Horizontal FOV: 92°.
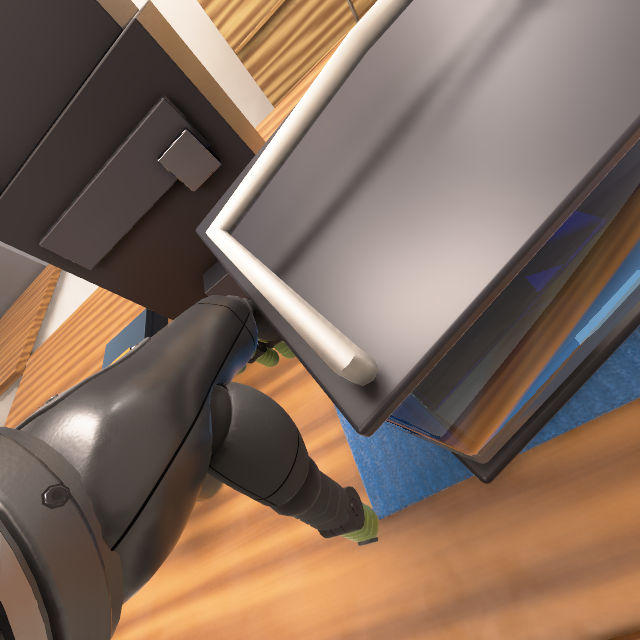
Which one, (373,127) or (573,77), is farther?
(373,127)

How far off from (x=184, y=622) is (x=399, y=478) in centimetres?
32.5

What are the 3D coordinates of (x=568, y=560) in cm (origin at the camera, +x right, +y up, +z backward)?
(17.7, -17.2, -22.0)

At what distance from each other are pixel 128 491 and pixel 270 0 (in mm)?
2073

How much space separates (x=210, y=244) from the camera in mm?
199

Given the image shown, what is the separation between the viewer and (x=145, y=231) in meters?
0.419

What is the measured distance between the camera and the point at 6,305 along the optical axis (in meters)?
1.927

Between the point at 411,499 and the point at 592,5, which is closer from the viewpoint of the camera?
the point at 592,5

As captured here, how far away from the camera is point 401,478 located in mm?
295

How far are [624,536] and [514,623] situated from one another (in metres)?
0.099

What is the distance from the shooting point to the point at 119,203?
1.223ft

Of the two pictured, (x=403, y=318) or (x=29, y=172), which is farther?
(x=29, y=172)

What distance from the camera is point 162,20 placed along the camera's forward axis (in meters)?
0.429

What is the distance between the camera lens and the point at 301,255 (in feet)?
0.463

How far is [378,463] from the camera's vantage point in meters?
0.313

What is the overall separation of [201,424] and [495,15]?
202mm

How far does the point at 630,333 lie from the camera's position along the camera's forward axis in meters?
0.245

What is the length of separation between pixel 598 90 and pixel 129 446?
0.528ft

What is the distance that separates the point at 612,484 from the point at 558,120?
0.261m

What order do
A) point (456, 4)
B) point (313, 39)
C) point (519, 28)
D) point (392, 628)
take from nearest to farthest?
point (519, 28) < point (456, 4) < point (392, 628) < point (313, 39)

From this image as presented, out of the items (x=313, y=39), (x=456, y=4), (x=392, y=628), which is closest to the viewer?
(x=456, y=4)

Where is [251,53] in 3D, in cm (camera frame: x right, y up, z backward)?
(-34.7, 134.8, -155.9)

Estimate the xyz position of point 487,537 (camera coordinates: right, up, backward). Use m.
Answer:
(0.135, -0.176, -0.249)
